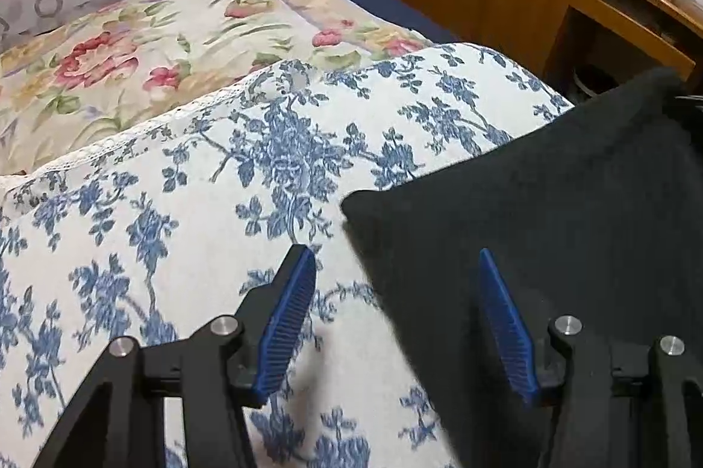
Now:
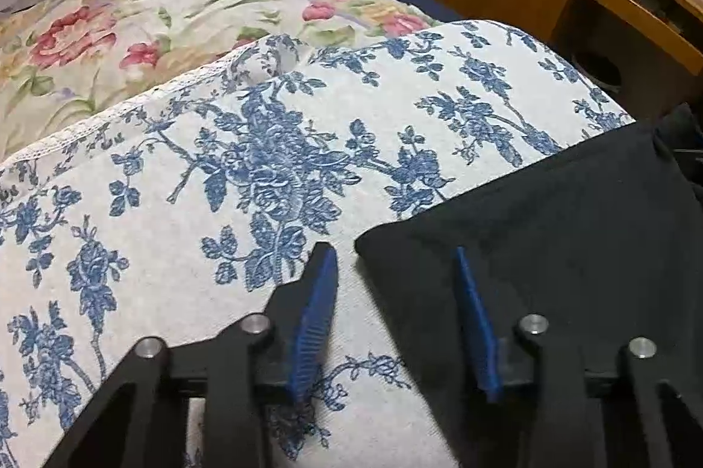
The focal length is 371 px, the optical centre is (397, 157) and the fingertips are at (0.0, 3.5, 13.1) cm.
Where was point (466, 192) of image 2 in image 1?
[431, 173]
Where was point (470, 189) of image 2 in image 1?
[434, 171]
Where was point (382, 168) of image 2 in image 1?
[369, 157]
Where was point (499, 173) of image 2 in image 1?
[459, 159]
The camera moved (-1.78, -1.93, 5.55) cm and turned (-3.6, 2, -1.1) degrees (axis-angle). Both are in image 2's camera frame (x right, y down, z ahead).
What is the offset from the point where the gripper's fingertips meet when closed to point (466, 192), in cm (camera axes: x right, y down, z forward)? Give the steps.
In image 1: (431, 173)
Lens distortion: small
Corrected for the turn = (431, 173) rotated by (3.6, -2, 1.1) degrees = (418, 150)
Shift in x = 418 − 466 = -48 px
Pixels from centre = 418 − 397 = 21 px
Depth = (focal length × move right − pixels from centre × move ahead) ÷ shift = (371 × (-1.78) − 21 × 5.55) ÷ (-48) = (-660.38 − 116.55) ÷ (-48) = -776.93 ÷ (-48) = 16.2 cm
Right of the camera = (x − centre x) × depth ÷ focal length = (466 − 397) × 16.2 ÷ 371 = 3.0 cm
Down from the camera = (y − centre y) × depth ÷ focal length = (192 − 157) × 16.2 ÷ 371 = 1.5 cm
From the fingertips = (right, down, depth) − fingertips = (3.0, 1.5, 16.2) − (0.0, 3.5, 13.1) = (3.0, -2.0, 3.1) cm
Between the fingers? no
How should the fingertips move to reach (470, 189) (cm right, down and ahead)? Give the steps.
In image 1: (434, 171)
Lens distortion: small
Corrected for the turn = (434, 171) rotated by (3.6, -2, 1.1) degrees = (421, 148)
Shift in x = 421 − 470 = -49 px
Pixels from centre = 421 − 397 = 24 px
Depth = (focal length × move right − pixels from centre × move ahead) ÷ shift = (371 × (-1.78) − 24 × 5.55) ÷ (-49) = (-660.38 − 133.2) ÷ (-49) = -793.58 ÷ (-49) = 16.2 cm
Right of the camera = (x − centre x) × depth ÷ focal length = (470 − 397) × 16.2 ÷ 371 = 3.2 cm
Down from the camera = (y − centre y) × depth ÷ focal length = (189 − 157) × 16.2 ÷ 371 = 1.4 cm
From the fingertips = (right, down, depth) − fingertips = (3.2, 1.4, 16.2) − (0.0, 3.5, 13.1) = (3.2, -2.1, 3.1) cm
Between the fingers? no
